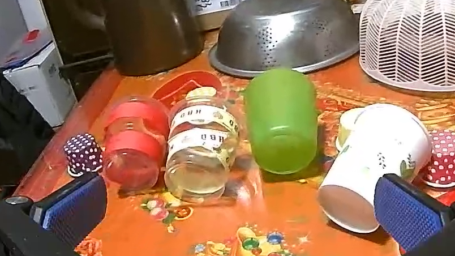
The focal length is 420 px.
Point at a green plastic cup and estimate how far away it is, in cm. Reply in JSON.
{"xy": [279, 100], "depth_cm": 38.2}
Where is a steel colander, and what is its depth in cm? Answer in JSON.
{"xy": [304, 29], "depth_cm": 58.8}
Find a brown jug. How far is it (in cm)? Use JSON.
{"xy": [147, 21], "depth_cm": 65.7}
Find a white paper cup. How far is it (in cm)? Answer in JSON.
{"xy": [389, 141], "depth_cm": 28.9}
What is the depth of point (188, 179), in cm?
36.4
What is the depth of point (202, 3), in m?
0.791
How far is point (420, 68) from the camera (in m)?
0.440
